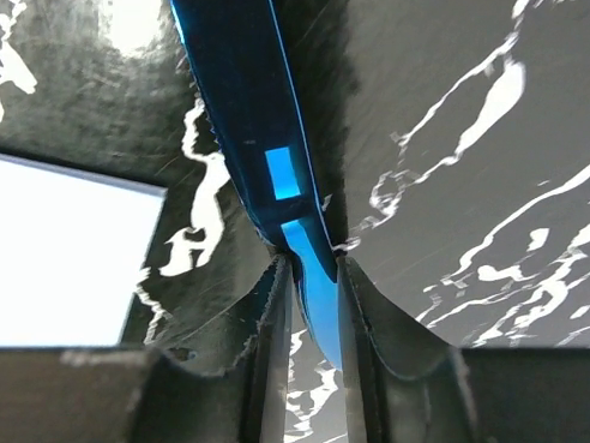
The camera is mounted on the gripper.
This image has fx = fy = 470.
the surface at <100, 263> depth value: 14.2 cm
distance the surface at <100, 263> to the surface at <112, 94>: 6.0 cm
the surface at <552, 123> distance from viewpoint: 11.8 cm
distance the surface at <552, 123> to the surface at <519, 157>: 1.3 cm
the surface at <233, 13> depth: 8.6 cm
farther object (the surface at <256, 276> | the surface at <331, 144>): the surface at <256, 276>
